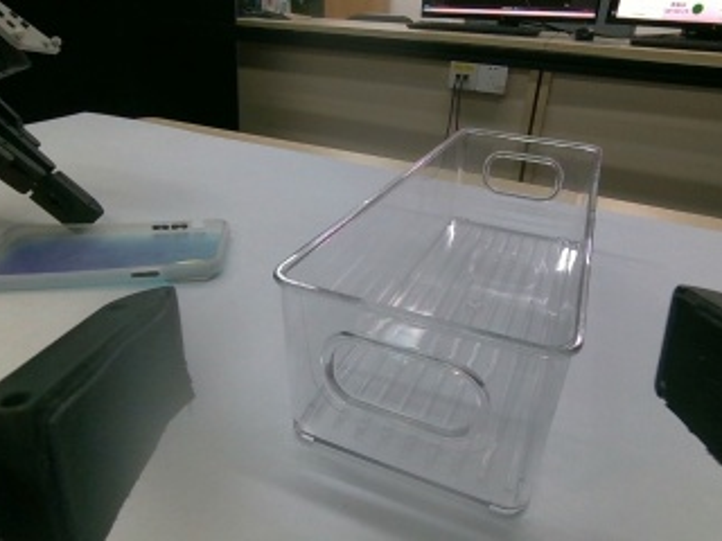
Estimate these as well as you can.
**Estimate the real-world distance between pixel (414, 34) and pixel (614, 131).**
Close to 0.66 m.

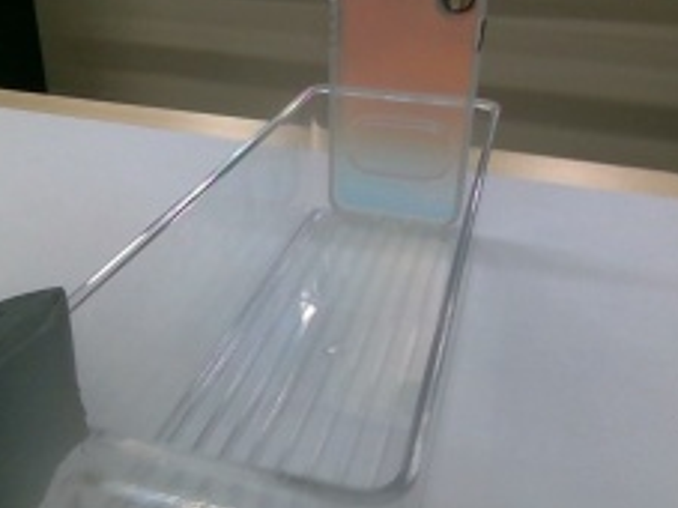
**Estimate the real-world distance between pixel (592, 398) and pixel (58, 82).**
Close to 1.81 m.

